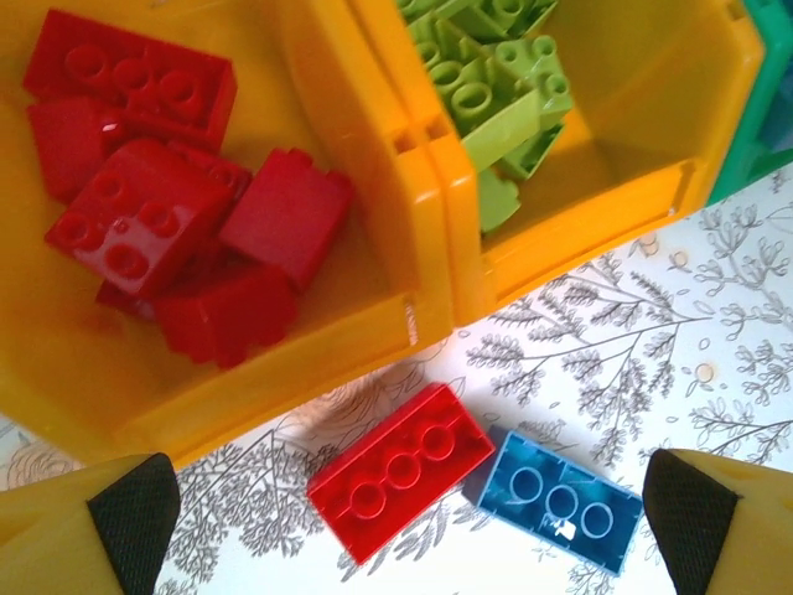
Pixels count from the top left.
- what side of the blue lego seen at [527, 486] is the gripper on, horizontally speaking, in this image?
- Left.
- which direction does the red lego seen at [400, 467] need to be dragged to reach the blue lego seen at [527, 486], right or left?
- Right.
